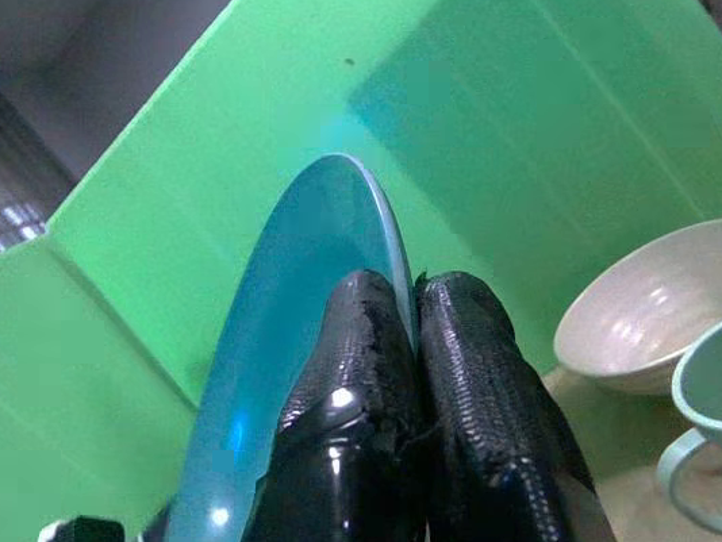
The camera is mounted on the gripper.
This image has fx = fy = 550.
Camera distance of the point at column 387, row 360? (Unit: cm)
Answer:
The camera sees the point at column 387, row 360 at a depth of 6.7 cm.
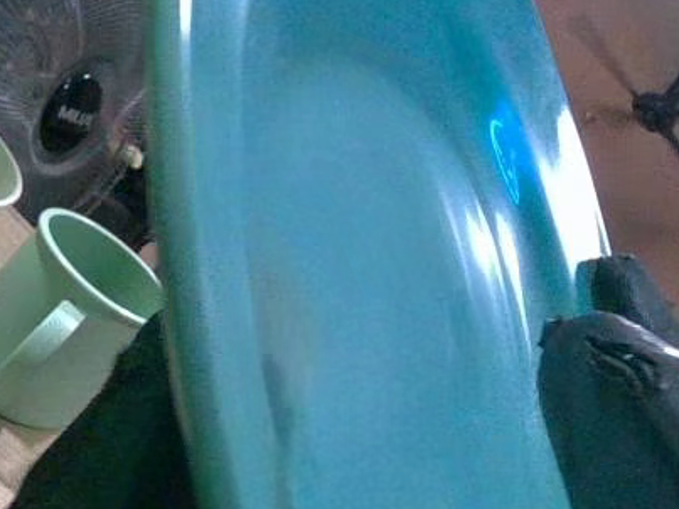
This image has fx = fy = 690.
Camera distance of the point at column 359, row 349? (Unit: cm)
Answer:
The camera sees the point at column 359, row 349 at a depth of 12.1 cm.
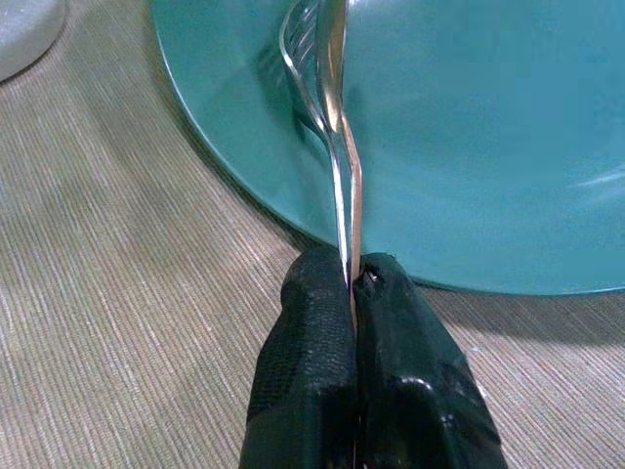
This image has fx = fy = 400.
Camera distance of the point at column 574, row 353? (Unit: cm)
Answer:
The camera sees the point at column 574, row 353 at a depth of 11.2 cm.
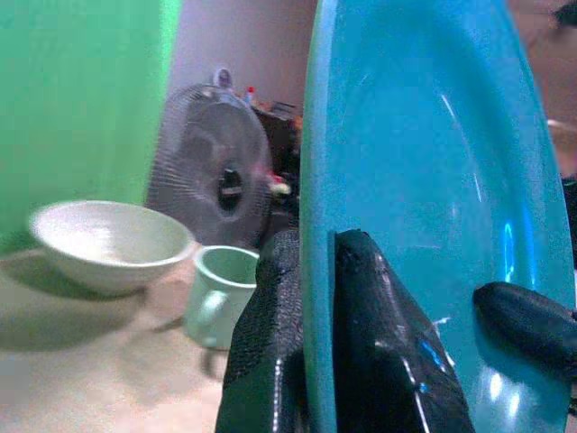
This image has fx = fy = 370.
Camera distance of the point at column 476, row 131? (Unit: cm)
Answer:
The camera sees the point at column 476, row 131 at a depth of 17.0 cm.
